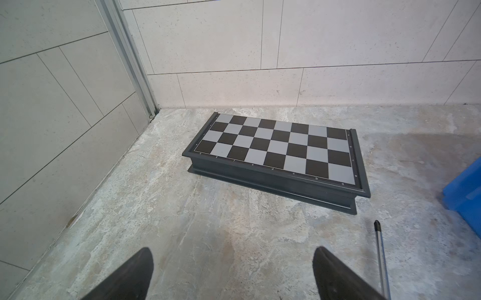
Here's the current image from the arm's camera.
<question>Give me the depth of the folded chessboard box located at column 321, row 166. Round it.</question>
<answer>22cm.</answer>
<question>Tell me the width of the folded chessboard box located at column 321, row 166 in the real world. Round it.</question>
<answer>12cm.</answer>
